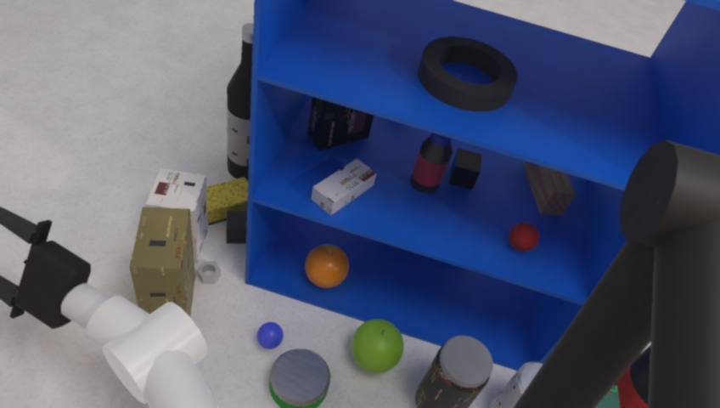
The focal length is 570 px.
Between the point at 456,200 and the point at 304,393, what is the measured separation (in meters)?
0.347

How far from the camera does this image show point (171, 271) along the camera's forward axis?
2.377 ft

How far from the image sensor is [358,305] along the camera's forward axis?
919mm

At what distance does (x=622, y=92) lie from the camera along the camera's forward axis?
2.367 ft

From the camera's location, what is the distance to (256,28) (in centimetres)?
57.6

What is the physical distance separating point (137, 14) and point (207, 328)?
879mm

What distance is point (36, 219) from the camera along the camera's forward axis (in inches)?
36.68

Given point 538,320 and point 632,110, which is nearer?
point 632,110

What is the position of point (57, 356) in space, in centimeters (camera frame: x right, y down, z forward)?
(-42.2, 21.2, 78.8)

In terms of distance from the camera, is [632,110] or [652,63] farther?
[652,63]

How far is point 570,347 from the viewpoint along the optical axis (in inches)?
16.04

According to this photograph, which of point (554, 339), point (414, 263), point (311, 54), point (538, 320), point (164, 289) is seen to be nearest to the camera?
point (311, 54)

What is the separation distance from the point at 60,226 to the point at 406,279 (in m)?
0.580

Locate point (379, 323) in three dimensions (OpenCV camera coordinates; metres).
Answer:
(0.029, 0.175, 0.831)

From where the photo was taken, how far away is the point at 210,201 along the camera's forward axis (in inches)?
38.21

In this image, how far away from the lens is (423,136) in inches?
35.99

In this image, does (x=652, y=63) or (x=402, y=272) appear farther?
(x=402, y=272)

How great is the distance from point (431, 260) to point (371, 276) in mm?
119

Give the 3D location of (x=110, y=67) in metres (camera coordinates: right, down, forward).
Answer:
(-0.537, -0.294, 1.220)

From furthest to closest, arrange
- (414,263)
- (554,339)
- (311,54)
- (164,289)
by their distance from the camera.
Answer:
(414,263)
(554,339)
(164,289)
(311,54)

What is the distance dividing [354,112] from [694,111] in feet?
1.409

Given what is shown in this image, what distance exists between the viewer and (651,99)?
722 mm

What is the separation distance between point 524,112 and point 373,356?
1.294 feet
